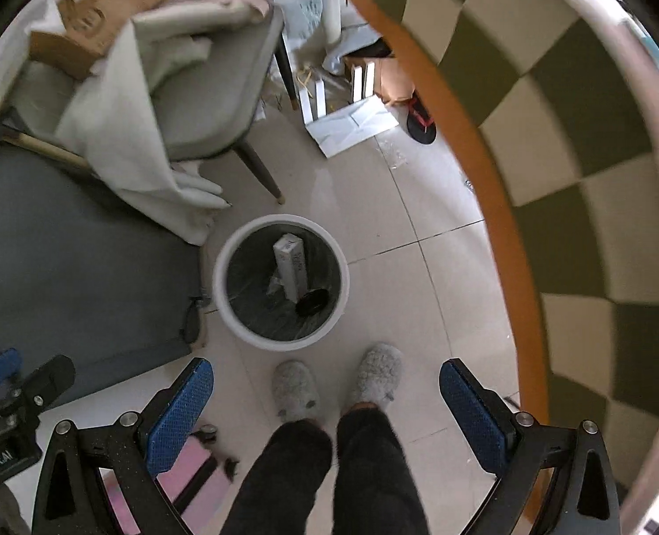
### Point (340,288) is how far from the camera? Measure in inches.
Approximately 18.6 inches

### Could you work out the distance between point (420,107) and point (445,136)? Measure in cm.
Approximately 66.3 centimeters

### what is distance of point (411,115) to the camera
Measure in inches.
Approximately 29.3 inches

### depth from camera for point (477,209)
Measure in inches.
Approximately 28.9 inches

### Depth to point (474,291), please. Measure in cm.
Approximately 72.0 centimeters

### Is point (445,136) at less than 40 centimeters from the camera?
Yes

